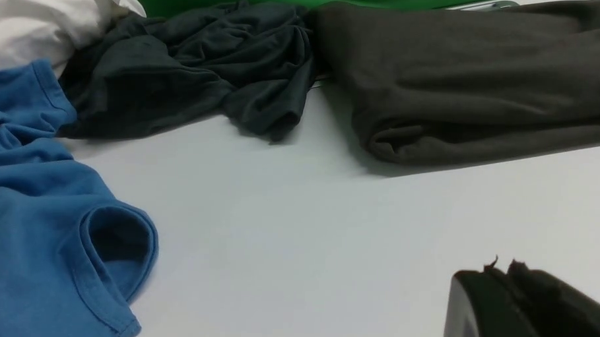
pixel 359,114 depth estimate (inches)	17.6
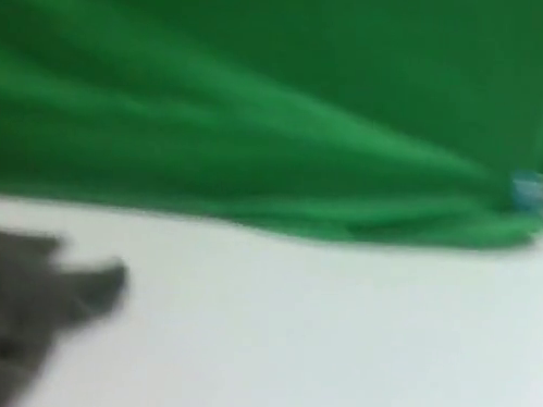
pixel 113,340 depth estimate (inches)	22.5
